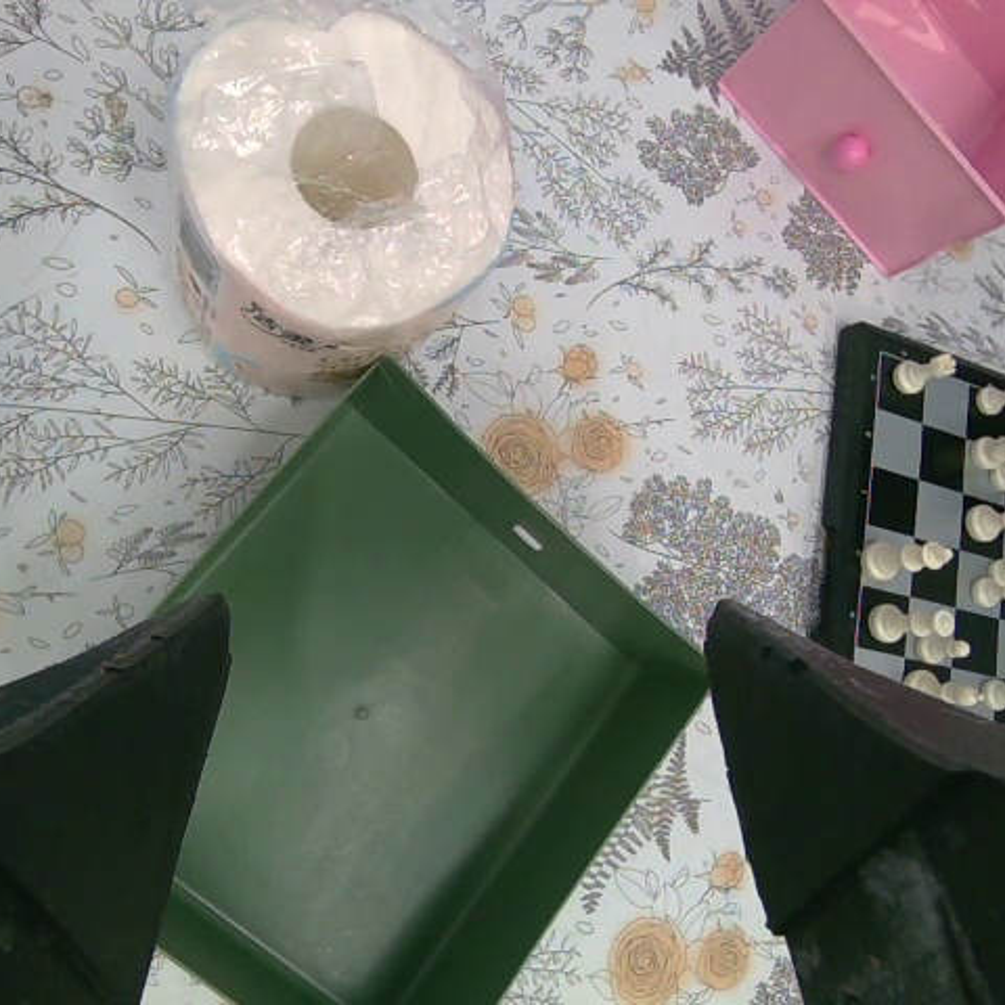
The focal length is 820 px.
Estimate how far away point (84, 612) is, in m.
0.311
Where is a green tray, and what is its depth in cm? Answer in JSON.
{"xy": [407, 836], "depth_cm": 33.8}
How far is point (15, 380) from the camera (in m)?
0.313
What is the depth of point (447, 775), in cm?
34.6
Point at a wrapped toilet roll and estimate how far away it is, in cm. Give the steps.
Position in the image: (340, 189)
Opposite edges: (181, 205), (512, 196)
Size in the image = √((512 − 181)² + (205 − 196)²) = 331 px
Physical size ≈ 10.4 cm
Depth = focal length × physical size ÷ size in the image = 820 × 10.4 ÷ 331 = 25.8 cm
